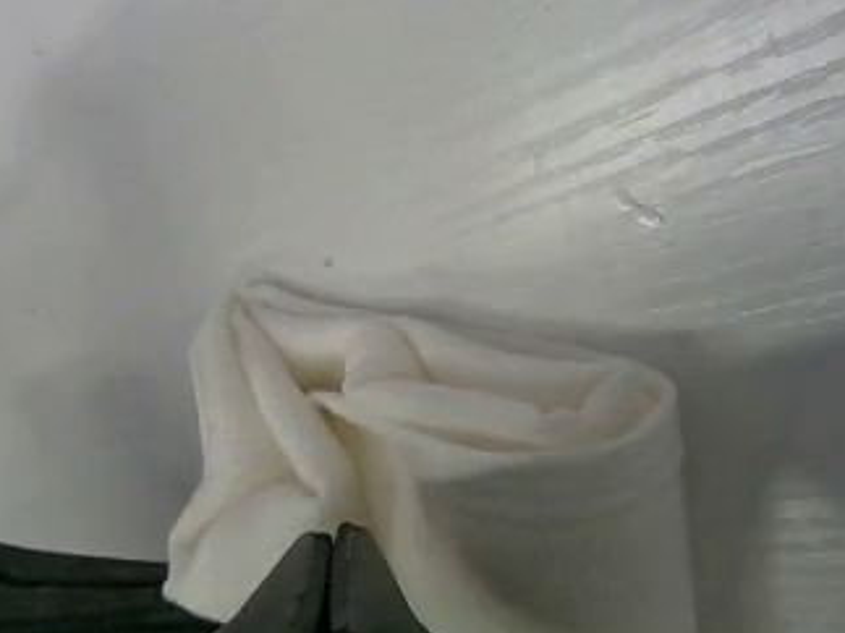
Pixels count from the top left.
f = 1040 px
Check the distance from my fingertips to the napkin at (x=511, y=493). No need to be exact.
3 centimeters
